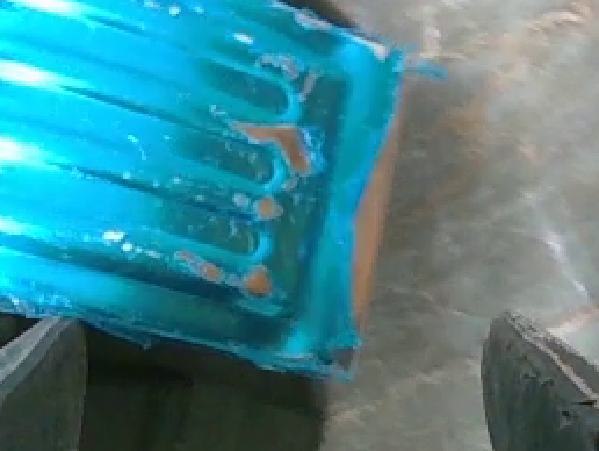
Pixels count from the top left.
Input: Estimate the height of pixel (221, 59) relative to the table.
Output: It's 13.3 centimeters up.
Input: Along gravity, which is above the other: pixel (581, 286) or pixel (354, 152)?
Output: Pixel (354, 152) is higher.
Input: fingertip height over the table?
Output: The drop is 12.2 centimeters.
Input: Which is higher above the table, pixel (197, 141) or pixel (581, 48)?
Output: Pixel (197, 141) is higher.
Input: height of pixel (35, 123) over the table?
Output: It's 15.6 centimeters up.
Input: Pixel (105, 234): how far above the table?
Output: It's 14.6 centimeters up.
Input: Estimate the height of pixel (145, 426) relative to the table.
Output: It's 9.7 centimeters up.
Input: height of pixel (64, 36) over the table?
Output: It's 15.5 centimeters up.
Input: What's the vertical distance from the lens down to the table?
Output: It's 24.6 centimeters up.
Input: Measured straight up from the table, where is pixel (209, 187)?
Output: Its height is 13.2 centimeters.
